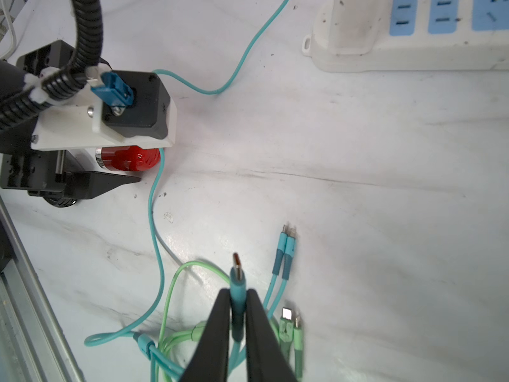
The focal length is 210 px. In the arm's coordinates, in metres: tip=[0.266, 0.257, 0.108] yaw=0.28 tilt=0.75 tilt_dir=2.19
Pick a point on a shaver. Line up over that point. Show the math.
Shaver: pixel (128, 159)
Spot straight below the gripper: (271, 273)
Gap right in the picture ≈ -0.132 m
Gap up in the picture ≈ 0.097 m
Picture right, in the arm's axes = (cos(yaw), sin(yaw)) = (cos(0.28), sin(0.28)) = (0.961, 0.276)
Picture up, in the arm's axes = (-sin(yaw), cos(yaw)) = (-0.276, 0.961)
Move = gap right × picture right + gap up × picture up = -0.132 × (0.961, 0.276) + 0.097 × (-0.276, 0.961) = (-0.154, 0.057) m
New position = tip + move = (0.266, 0.257) + (-0.154, 0.057) = (0.112, 0.314) m
Length of the move = √((-0.154)² + 0.057²) = 0.164 m
Lined up before moving (within 0.02 m)? 0.164 ≥ 0.02, so no
